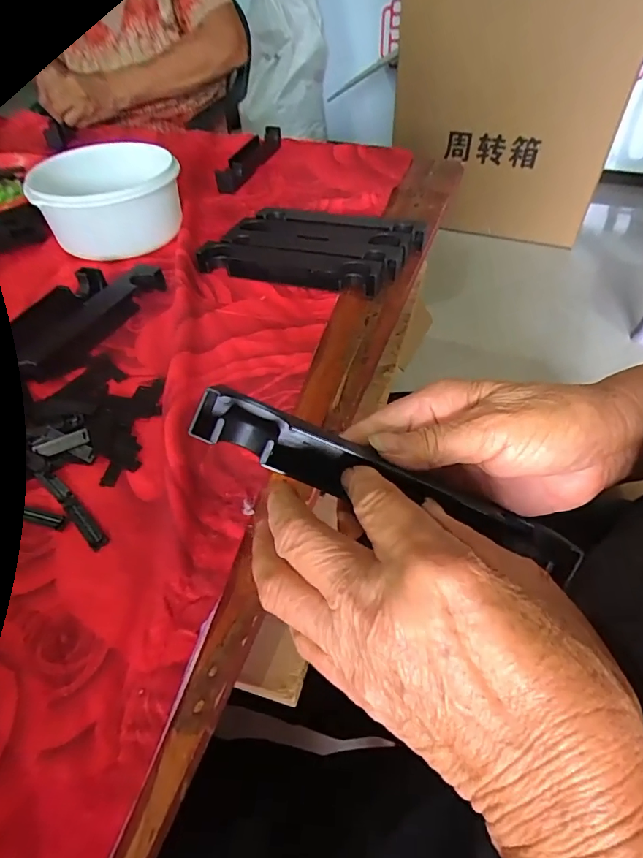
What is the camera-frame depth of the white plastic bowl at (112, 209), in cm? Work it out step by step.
Opposite edges: (26, 199), (180, 200)
Physical span across the line of sight ≈ 18.1 cm
Span in the image = √((180 − 26)² + (200 − 199)²) = 154 px
Focal length ≈ 480 px
Distance = focal length × physical span / span in the image = 480 × 18.1 / 154 = 56.4 cm
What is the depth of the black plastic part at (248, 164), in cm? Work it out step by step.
Opposite edges: (218, 190), (280, 129)
Physical span across the line of sight ≈ 12.9 cm
Span in the image = √((280 − 218)² + (190 − 129)²) = 87 px
Distance = focal length × physical span / span in the image = 480 × 12.9 / 87 = 71.2 cm
